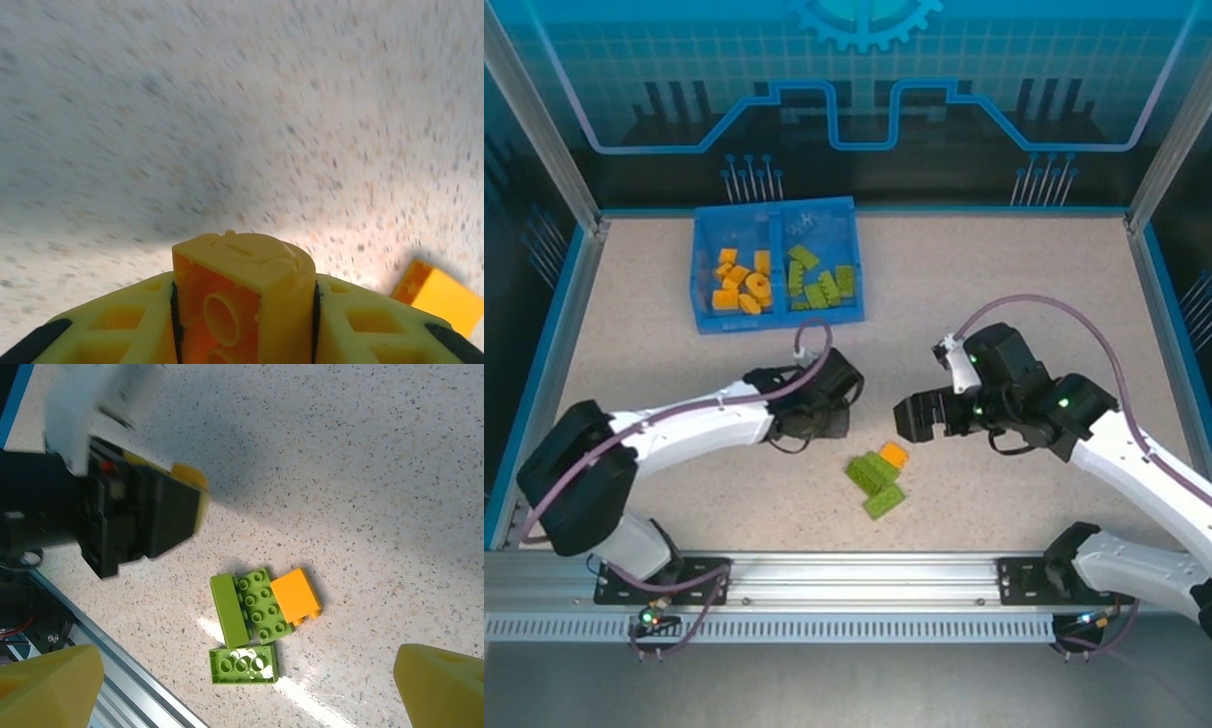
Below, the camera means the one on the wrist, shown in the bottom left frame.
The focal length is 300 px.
gripper advance needed to reach the leftover bricks at pixel (x=253, y=622) ... 6 inches
